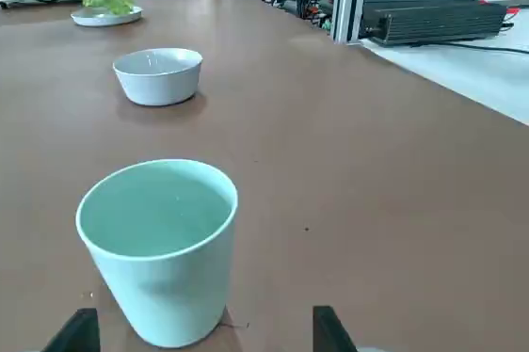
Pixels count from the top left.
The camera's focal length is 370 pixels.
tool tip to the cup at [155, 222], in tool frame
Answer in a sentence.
I'd say 36 millimetres to the left, 21 millimetres up and 70 millimetres forward.
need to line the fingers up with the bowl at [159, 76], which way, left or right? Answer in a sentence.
It's left for the bowl at [159, 76].
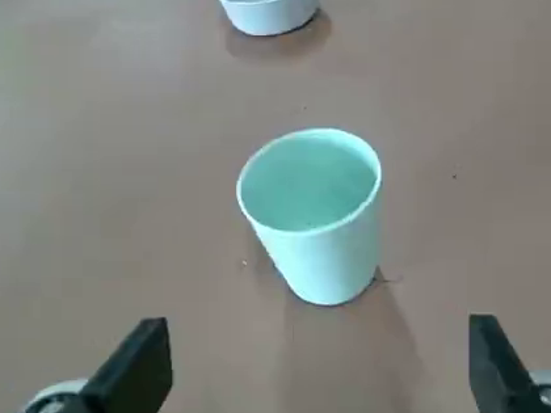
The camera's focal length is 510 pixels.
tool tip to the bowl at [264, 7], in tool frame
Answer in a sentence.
I'd say 82 millimetres to the left, 148 millimetres up and 382 millimetres forward.
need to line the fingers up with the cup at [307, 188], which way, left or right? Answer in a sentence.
It's left for the cup at [307, 188].
